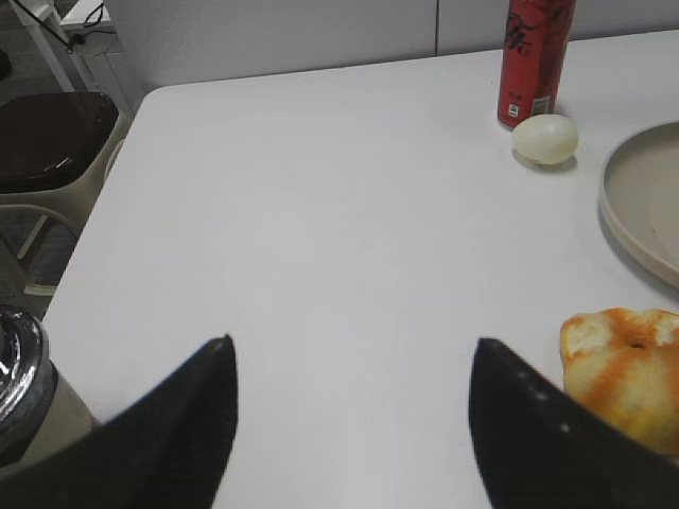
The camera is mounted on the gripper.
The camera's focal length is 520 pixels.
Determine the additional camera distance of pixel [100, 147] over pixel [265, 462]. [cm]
68.0 cm.
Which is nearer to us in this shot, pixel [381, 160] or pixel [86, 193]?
Pixel [381, 160].
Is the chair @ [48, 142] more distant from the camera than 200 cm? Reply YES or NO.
NO.
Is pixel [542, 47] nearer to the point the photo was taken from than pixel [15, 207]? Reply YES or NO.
YES.
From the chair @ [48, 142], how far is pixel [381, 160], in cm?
78.1 cm.
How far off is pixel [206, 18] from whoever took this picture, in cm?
62.1 cm.
